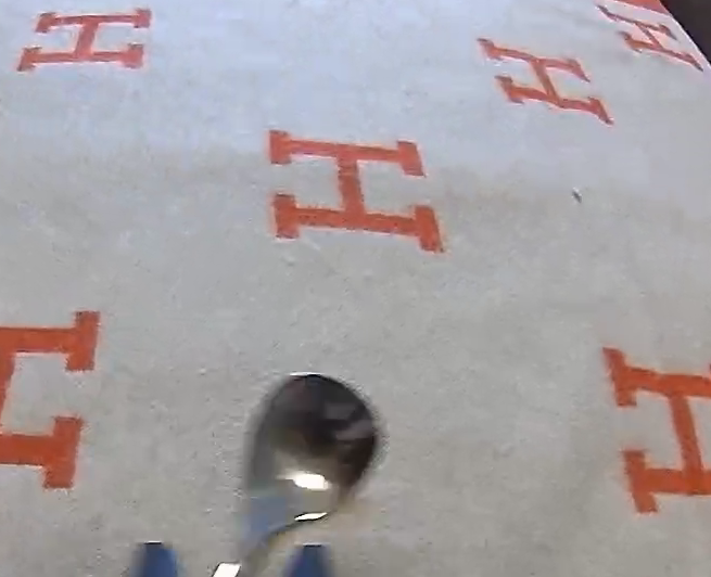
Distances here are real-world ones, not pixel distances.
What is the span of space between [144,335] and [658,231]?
0.17m

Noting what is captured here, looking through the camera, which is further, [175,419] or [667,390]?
[667,390]

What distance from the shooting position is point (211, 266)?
167mm

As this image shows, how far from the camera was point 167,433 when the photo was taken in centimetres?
13.7

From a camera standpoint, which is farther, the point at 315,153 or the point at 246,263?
the point at 315,153

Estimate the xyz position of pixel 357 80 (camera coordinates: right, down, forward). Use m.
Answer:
(0.003, -0.073, 0.227)

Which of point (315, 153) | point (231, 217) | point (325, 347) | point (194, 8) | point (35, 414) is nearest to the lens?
point (35, 414)

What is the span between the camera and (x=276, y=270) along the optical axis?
0.17 metres

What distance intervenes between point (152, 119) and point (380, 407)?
4.61 inches

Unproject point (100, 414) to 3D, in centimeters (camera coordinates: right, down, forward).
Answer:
(-5.6, 2.7, 13.7)

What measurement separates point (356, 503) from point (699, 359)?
0.378ft

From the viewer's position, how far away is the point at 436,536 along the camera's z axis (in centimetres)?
13.4

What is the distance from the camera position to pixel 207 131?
0.653 ft

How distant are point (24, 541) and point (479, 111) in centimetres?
19.5

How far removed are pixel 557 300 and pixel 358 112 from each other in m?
0.09

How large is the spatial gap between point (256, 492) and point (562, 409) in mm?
79

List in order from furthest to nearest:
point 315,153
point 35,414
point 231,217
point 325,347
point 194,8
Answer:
1. point 194,8
2. point 315,153
3. point 231,217
4. point 325,347
5. point 35,414

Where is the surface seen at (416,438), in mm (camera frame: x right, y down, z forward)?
(14, 33, 147)

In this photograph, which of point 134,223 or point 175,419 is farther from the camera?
point 134,223

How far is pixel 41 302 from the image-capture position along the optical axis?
152mm

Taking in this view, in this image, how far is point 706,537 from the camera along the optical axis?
5.70 inches

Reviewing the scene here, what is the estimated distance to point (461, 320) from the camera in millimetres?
170

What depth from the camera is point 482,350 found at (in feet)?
0.54
